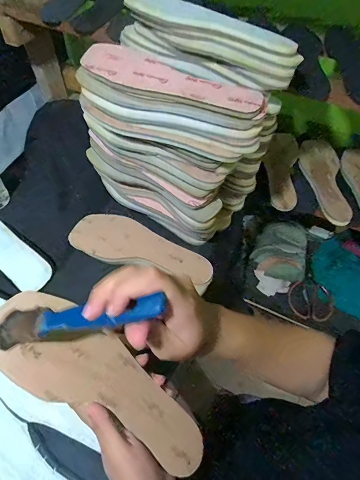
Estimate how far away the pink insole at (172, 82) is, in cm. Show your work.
Edge pixels: (84, 52), (260, 110)
Actual size ~ 23.0 cm
Size in pixels = sqrt((260 - 84)**2 + (110 - 52)**2) = 185 px
Focal length ~ 330 px
Distance = focal length * actual size / size in pixels = 330 * 23.0 / 185 = 41.0 cm
